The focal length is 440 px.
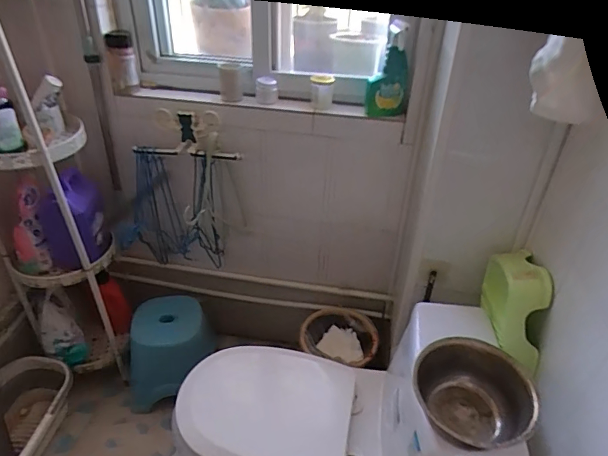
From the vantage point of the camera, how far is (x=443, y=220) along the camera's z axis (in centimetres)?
109.5

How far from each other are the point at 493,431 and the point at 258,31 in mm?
1111

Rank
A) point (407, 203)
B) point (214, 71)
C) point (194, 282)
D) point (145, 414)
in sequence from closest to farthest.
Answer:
1. point (214, 71)
2. point (407, 203)
3. point (145, 414)
4. point (194, 282)

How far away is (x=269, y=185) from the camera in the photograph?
137.7cm

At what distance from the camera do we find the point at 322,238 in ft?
4.832

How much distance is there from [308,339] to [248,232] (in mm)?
402

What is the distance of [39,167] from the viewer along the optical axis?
114.7 cm

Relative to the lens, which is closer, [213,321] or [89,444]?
[89,444]

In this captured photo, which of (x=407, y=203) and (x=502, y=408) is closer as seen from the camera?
(x=502, y=408)

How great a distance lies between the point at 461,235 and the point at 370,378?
0.440 metres

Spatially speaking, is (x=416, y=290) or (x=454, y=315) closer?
(x=454, y=315)

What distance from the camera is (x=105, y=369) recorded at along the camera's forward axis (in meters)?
1.563

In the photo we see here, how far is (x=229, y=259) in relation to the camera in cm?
156.5

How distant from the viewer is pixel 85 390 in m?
1.531

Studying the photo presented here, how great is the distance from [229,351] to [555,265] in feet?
2.639

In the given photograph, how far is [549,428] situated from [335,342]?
0.716 metres

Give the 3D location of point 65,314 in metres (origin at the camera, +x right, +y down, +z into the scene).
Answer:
(-0.806, 0.292, 1.494)

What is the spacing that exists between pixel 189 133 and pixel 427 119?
0.656m

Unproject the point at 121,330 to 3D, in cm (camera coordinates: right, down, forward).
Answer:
(-66.7, 37.5, 162.0)

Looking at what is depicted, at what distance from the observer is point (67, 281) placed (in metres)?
1.339

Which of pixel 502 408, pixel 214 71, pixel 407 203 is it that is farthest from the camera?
pixel 407 203

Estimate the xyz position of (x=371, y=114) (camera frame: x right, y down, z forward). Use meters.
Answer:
(0.183, -0.307, 1.199)

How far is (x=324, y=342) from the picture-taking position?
57.83 inches
